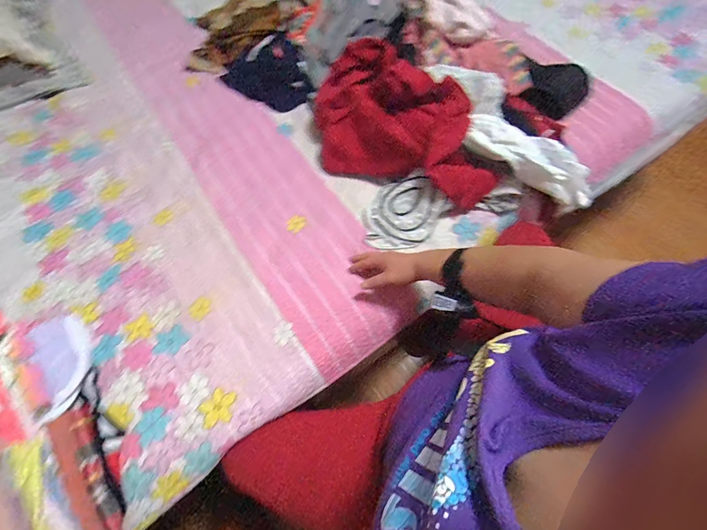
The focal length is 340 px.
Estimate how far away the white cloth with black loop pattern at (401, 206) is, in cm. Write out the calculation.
Endpoints: (368, 245), (431, 181)
Real size: about 19.1 cm
Size in the image = sqrt((431 - 368)^2 + (245 - 181)^2) = 90 px
Depth = focal length * real size / size in the image = 340 * 19.1 / 90 = 72.2 cm
